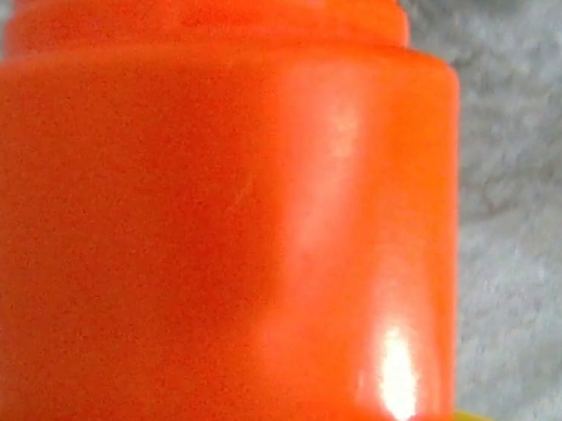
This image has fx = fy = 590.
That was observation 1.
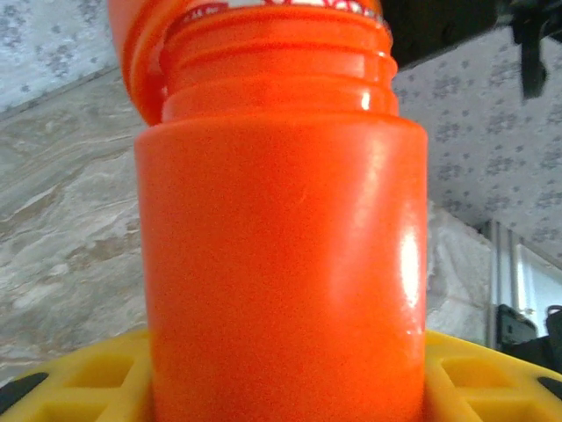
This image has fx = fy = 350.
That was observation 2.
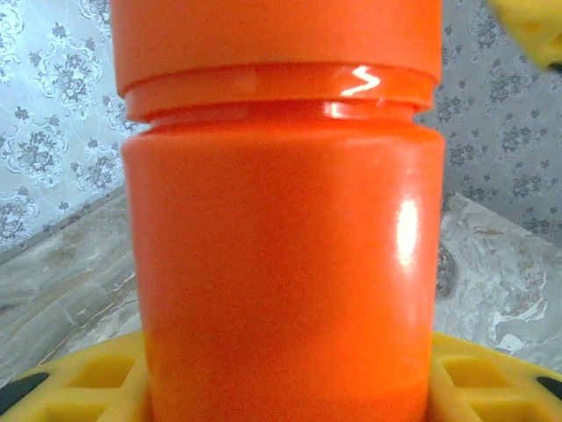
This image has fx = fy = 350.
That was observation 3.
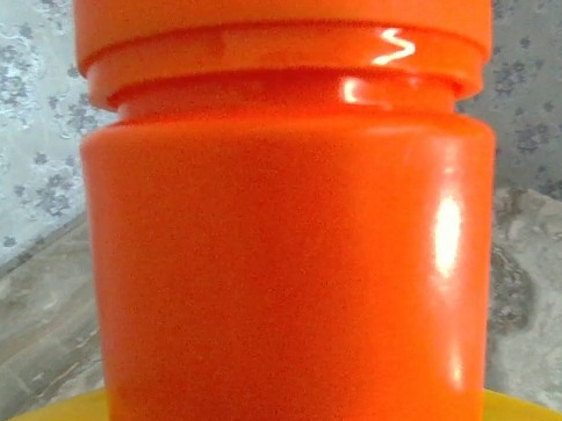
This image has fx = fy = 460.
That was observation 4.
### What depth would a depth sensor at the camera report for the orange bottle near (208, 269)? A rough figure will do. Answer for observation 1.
approximately 50 mm

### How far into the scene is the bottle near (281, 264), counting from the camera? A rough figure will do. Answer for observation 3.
approximately 46 mm

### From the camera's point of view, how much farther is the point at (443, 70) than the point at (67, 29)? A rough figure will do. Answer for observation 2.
approximately 131 mm

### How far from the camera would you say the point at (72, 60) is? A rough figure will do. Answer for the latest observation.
approximately 421 mm

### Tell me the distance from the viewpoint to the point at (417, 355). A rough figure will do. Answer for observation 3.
approximately 55 mm

